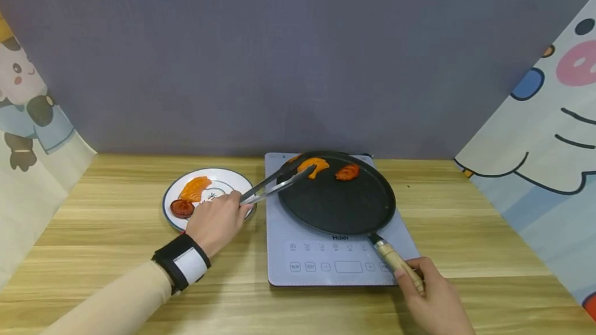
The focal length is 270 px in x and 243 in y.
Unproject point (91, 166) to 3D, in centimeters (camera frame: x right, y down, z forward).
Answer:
(-51.0, -0.2, 61.4)

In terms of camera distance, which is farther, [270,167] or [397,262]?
[270,167]

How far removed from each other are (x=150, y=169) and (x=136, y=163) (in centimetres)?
5.0

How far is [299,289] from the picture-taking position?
48.4cm

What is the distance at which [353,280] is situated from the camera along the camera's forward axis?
1.568 feet

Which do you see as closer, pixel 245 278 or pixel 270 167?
pixel 245 278

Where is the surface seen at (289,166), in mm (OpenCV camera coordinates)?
(-20, -2, 597)

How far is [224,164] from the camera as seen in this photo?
26.65 inches

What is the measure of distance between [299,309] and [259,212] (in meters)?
0.219

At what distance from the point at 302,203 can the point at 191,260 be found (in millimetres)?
263

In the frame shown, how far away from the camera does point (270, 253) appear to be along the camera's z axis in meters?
0.481

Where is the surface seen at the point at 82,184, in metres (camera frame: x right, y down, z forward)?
(-0.491, 0.045, 0.568)

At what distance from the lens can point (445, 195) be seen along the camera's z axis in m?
0.728

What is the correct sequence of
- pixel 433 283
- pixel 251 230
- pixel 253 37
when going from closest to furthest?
pixel 433 283 < pixel 253 37 < pixel 251 230

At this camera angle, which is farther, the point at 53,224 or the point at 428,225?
the point at 428,225

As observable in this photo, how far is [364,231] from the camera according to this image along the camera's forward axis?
540mm

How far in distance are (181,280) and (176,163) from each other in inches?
15.32

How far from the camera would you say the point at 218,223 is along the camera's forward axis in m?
0.410

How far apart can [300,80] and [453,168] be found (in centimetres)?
54.7

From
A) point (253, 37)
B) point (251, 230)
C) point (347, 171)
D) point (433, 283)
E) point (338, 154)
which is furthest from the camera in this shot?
point (338, 154)

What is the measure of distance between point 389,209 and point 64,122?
2.341 ft

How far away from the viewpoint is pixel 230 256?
51.2 cm

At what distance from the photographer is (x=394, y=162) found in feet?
2.615
